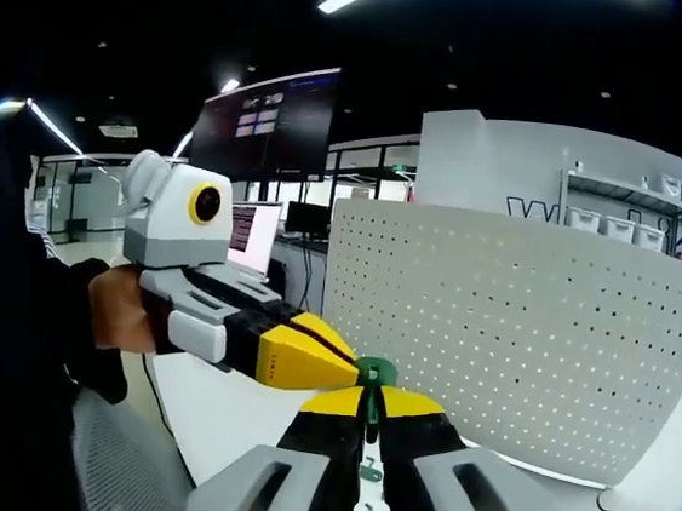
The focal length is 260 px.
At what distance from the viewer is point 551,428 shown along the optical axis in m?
0.20

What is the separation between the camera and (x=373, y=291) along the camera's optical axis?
45.8 centimetres

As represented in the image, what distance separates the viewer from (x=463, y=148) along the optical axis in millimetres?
2474

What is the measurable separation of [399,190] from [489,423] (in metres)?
3.79

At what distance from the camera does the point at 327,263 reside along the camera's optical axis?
0.56 metres

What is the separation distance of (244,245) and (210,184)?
2.444 feet

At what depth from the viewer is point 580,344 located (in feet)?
0.65

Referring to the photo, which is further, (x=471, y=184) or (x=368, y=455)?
(x=471, y=184)

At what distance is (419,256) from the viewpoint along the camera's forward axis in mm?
387

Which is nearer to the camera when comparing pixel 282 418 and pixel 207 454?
pixel 207 454

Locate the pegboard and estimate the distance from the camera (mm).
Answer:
(523,334), 262 mm

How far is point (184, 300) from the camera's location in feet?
0.36

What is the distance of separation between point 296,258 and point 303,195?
2.66 m

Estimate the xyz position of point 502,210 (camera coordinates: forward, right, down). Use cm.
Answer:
(227.0, 166.6, -49.7)

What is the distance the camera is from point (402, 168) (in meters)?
3.73

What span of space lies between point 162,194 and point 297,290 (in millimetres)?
2683

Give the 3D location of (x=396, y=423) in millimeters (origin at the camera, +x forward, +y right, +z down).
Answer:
(71, 17, 56)

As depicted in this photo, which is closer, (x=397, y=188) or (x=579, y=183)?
(x=579, y=183)
